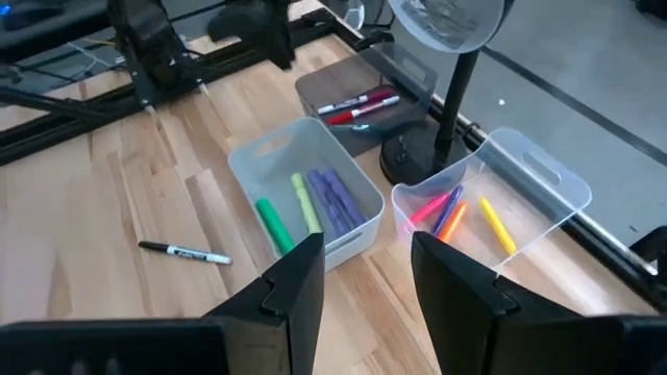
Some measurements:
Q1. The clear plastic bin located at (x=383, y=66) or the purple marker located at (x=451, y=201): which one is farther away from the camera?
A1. The clear plastic bin.

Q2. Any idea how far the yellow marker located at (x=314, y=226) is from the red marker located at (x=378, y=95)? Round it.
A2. Approx. 29 centimeters.

